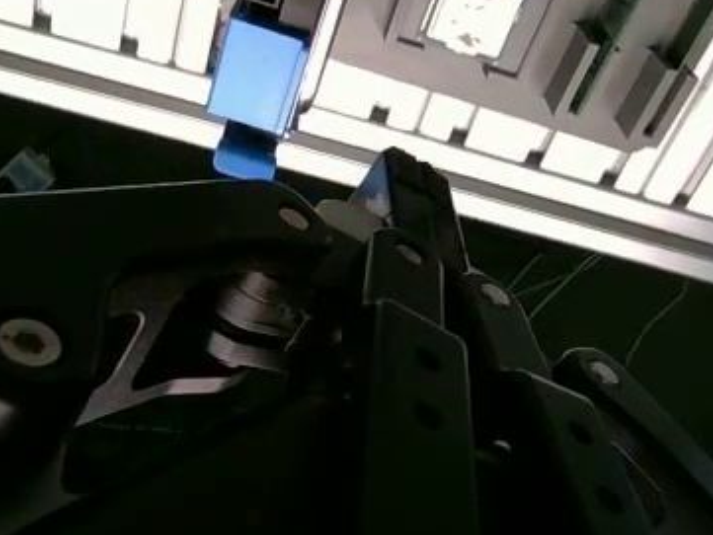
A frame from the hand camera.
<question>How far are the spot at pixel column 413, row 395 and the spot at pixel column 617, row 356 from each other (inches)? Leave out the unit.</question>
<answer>63.0</answer>
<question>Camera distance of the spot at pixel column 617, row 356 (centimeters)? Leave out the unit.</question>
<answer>159.1</answer>
